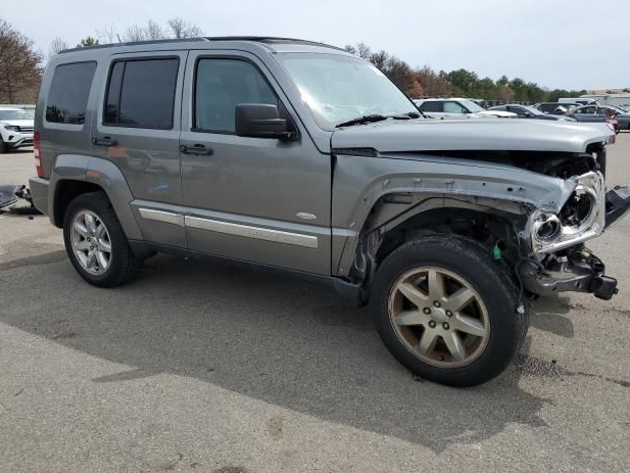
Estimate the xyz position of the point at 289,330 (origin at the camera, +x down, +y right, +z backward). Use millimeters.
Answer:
(686, -187, -4035)

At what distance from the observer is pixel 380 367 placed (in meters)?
3.45

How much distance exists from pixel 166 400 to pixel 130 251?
2.02m

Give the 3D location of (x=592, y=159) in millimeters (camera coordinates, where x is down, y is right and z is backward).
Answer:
(-446, 1618, -3222)

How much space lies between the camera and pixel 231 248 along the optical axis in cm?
403

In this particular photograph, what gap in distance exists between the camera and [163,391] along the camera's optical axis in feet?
10.5

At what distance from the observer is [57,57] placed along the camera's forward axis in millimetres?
5083

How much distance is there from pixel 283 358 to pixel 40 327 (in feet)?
6.37

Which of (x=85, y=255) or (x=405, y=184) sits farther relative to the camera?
(x=85, y=255)

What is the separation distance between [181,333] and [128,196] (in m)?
1.25

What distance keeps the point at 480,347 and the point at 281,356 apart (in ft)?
4.25

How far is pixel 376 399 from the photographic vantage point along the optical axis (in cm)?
308

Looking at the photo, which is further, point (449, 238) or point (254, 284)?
point (254, 284)

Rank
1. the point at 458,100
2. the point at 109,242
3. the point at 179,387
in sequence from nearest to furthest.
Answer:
1. the point at 179,387
2. the point at 109,242
3. the point at 458,100

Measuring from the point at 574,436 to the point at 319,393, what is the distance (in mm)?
1335

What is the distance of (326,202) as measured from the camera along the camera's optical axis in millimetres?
3439

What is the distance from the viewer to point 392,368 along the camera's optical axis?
3.43m

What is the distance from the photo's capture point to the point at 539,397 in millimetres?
3067

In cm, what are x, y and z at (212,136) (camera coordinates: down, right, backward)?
(-70, -72, -389)

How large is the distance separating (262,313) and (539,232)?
2231mm

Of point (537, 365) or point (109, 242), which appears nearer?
point (537, 365)

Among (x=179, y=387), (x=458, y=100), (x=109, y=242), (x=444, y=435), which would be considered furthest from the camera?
(x=458, y=100)

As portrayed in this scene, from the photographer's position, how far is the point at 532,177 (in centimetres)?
278
